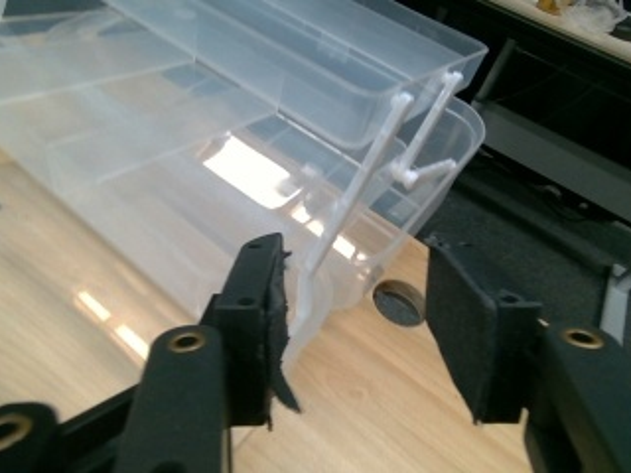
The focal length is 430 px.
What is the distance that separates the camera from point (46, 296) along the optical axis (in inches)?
11.39

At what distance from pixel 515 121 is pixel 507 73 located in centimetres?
17.3

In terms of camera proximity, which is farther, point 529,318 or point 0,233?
point 0,233

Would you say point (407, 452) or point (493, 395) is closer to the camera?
point (493, 395)

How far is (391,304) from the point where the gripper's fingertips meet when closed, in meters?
0.266

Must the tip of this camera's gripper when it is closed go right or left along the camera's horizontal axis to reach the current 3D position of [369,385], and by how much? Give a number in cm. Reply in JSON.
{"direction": "right", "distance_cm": 2.8}

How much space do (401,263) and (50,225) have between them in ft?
0.970

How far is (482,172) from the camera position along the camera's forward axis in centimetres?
188.0

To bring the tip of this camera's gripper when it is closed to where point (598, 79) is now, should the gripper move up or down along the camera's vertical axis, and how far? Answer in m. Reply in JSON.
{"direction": "up", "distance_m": 0.311}

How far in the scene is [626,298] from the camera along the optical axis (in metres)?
1.442

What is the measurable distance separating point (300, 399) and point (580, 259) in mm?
1656

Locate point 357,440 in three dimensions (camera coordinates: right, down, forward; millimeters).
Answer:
(27, 129, 270)

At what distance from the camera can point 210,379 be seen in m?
0.061

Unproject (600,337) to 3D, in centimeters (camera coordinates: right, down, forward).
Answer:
(4.5, 1.6, 6.7)

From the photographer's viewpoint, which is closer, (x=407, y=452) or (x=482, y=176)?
(x=407, y=452)

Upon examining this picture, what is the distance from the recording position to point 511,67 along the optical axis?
145.5cm

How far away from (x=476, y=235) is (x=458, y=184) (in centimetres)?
30.5

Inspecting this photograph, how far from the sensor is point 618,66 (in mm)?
790

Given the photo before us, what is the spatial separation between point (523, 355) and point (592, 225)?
2.053 metres

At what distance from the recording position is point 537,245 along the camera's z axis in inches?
62.63

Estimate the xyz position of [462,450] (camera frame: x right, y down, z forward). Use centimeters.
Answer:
(9.8, 14.3, 28.3)

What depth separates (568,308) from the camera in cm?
138.7

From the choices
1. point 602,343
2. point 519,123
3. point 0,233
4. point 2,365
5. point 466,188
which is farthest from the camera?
point 466,188

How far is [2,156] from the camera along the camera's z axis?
37.5 cm

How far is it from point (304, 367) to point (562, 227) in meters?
1.747

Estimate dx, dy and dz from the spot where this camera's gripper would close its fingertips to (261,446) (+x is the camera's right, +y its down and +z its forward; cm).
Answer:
(-4.2, 11.8, 14.2)

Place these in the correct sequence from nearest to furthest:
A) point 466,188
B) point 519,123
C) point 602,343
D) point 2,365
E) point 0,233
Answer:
point 602,343 < point 2,365 < point 0,233 < point 519,123 < point 466,188
